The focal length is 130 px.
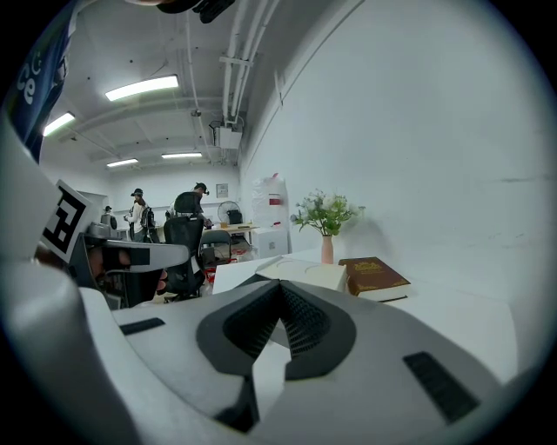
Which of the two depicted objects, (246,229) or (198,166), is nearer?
(246,229)

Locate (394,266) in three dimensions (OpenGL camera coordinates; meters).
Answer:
(0.436, -0.179, -0.395)

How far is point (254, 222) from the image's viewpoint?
1273 mm

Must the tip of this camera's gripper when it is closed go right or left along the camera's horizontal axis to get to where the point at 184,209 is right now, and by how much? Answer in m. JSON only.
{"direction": "left", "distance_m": 0.796}

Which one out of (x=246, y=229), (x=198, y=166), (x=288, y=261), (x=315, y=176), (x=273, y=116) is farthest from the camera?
(x=198, y=166)

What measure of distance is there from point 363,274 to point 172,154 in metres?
5.044

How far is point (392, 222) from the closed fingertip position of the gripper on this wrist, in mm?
519

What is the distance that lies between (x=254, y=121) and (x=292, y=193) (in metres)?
2.152

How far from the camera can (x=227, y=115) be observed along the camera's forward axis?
6.474 feet

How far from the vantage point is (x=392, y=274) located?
32.8cm

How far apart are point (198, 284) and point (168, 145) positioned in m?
4.704

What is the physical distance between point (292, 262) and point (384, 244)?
0.371 metres

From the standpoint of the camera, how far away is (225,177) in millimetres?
4879

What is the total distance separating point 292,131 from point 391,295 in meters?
1.210

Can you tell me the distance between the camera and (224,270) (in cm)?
55.2

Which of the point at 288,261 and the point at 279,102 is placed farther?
the point at 279,102

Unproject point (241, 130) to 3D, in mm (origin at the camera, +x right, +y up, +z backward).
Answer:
(-907, 2075, -2663)

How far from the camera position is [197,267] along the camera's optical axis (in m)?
1.124

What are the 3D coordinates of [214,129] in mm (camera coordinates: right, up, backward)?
(-1505, 2074, -2474)

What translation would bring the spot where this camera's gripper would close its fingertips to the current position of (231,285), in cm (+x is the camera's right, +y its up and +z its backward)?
(-16.7, -18.4, -32.3)

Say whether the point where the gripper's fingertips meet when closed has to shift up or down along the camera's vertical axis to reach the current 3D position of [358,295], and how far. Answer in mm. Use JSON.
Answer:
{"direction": "down", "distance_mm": 143}

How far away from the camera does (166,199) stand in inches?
159.03

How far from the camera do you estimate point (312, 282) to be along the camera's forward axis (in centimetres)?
31.2

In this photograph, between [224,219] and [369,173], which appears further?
[224,219]

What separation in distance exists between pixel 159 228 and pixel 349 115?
562.1 cm

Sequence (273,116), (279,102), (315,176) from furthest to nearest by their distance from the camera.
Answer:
(273,116)
(279,102)
(315,176)

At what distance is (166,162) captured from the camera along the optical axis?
151.45 inches
